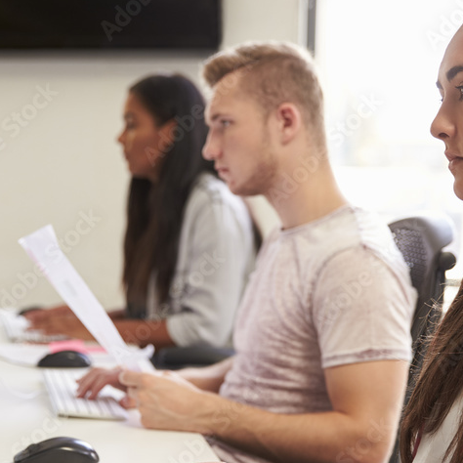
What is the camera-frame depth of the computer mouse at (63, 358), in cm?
197.0
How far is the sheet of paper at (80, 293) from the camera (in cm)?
141.3
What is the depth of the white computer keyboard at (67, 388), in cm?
159.6
